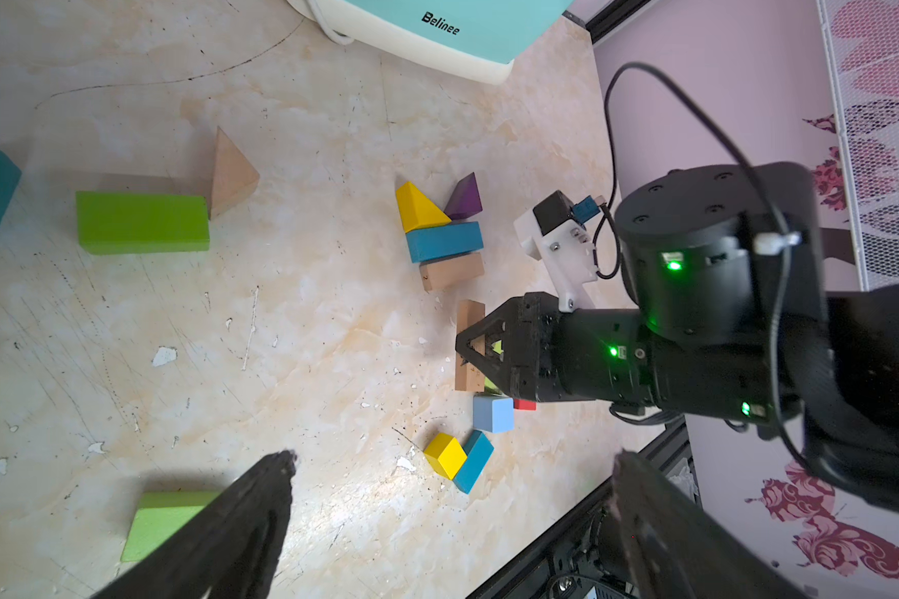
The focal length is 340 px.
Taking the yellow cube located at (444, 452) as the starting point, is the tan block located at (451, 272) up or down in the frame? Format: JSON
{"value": "up"}
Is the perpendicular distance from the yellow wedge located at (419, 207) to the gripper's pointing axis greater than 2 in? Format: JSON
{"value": false}
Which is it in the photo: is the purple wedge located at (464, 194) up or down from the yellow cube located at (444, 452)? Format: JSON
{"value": "up"}
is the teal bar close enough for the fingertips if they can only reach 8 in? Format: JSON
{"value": false}
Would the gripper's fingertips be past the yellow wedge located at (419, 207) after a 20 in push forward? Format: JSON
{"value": true}
